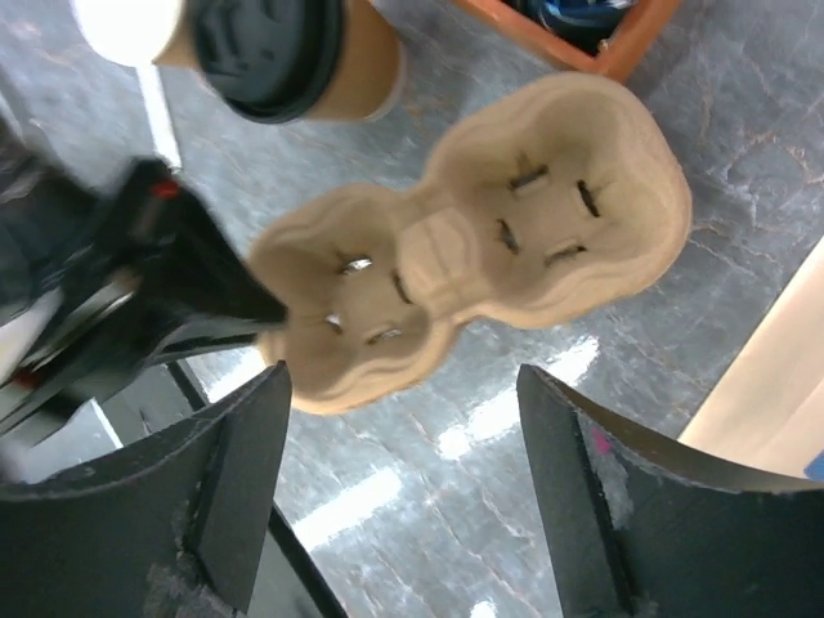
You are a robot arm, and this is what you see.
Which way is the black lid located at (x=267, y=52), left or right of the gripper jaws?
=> Left
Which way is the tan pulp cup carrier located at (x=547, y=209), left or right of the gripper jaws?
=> Right
